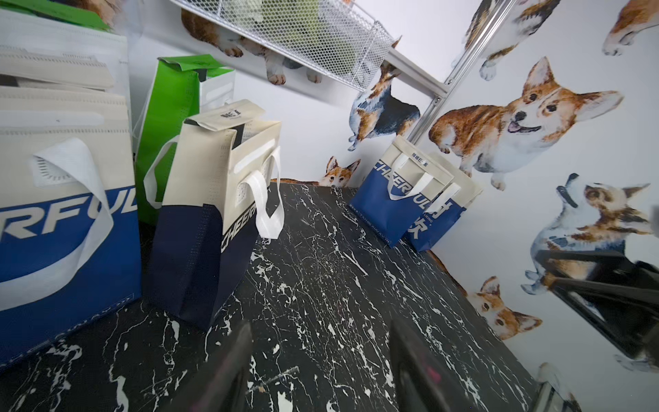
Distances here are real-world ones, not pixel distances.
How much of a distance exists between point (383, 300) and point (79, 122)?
0.56 m

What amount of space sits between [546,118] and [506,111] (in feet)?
0.33

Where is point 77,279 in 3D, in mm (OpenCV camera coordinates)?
(-244, 73, 228)

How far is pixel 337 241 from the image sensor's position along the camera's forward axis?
61.6 cm

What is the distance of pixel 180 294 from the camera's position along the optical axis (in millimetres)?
299

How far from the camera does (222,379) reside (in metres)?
0.07

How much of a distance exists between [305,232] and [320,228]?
0.169 feet

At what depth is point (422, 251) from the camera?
0.78 metres

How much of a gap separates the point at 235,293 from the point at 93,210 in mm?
234

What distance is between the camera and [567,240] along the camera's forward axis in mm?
587

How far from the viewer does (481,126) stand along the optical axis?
29.37 inches

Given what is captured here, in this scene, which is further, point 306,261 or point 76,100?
point 306,261

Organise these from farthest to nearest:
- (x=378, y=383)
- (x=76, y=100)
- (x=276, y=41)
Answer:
(x=276, y=41) > (x=76, y=100) > (x=378, y=383)

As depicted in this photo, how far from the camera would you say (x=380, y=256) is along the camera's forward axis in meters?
0.66

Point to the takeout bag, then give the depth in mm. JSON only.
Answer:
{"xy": [214, 199], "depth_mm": 243}

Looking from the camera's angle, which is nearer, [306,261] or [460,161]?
[306,261]

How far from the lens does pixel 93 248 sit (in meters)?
0.20

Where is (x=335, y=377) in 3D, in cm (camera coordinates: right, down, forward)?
(2.1, 26.4, 36.8)
